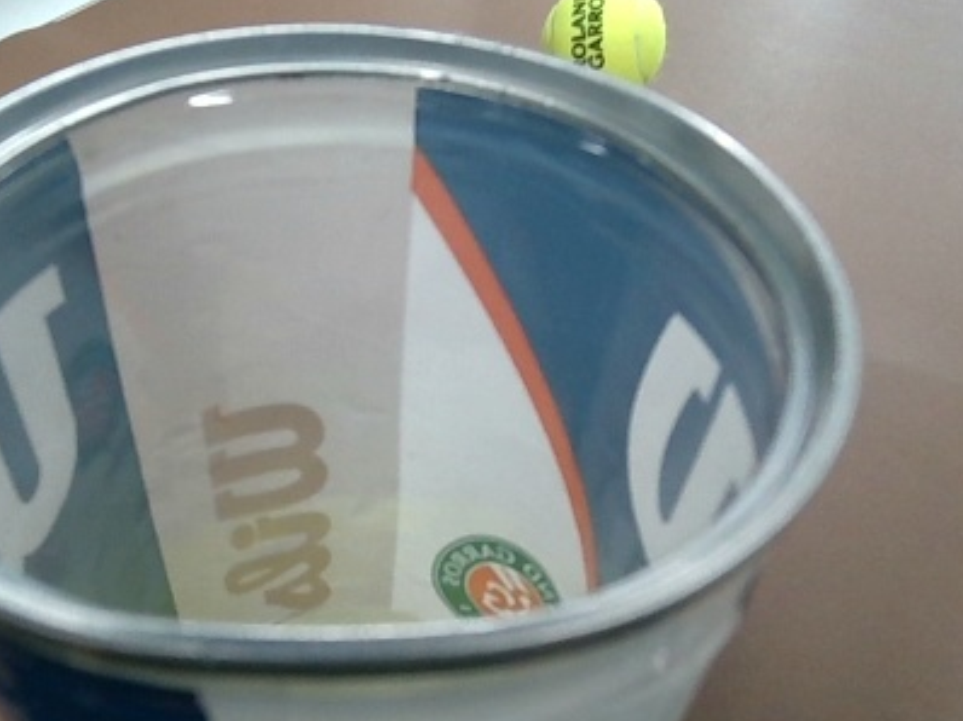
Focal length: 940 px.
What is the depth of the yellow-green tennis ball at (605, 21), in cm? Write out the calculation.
Real size ≈ 6.2 cm
Opposite edges: (556, 5), (664, 41)
Apparent size = √((664 - 556)² + (41 - 5)²) = 114 px
Distance = focal length · real size / apparent size = 940 · 6.2 / 114 = 51.1 cm
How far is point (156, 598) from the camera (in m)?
0.161
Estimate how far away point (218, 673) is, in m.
0.066
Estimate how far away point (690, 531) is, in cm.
12.3
